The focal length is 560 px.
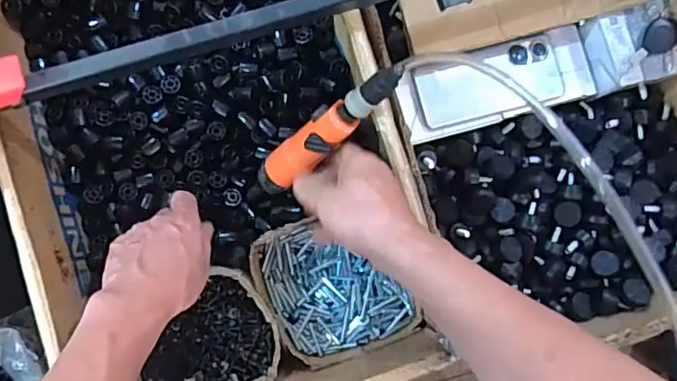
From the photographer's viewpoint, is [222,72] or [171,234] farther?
[222,72]

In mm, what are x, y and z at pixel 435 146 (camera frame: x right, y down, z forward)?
(106, -50, 634)

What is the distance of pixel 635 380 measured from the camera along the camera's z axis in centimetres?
34.8

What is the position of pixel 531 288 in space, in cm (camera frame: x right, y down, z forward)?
(20.4, 10.3, 61.5)

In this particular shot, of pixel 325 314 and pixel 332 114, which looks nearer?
pixel 332 114

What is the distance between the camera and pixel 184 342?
0.602 meters

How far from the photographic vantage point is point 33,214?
488mm

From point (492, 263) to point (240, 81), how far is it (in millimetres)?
338

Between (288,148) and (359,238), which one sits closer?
(359,238)

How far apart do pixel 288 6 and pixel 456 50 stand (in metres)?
0.199

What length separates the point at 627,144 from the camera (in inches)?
25.29

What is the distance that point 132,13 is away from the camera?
1.949 ft

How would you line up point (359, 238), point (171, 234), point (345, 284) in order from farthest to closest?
point (345, 284) > point (171, 234) > point (359, 238)

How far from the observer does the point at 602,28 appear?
616 mm

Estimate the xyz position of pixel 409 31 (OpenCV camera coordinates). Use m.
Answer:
(0.072, -0.165, 0.577)

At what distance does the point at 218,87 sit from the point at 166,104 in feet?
0.197

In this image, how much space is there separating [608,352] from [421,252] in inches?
5.30

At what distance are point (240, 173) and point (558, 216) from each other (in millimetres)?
359

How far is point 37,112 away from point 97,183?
9.7cm

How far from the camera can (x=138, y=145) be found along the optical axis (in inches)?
24.37

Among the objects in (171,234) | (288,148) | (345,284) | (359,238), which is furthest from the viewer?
(345,284)

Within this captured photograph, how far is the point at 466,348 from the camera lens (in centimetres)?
40.7

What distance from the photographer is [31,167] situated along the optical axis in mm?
518
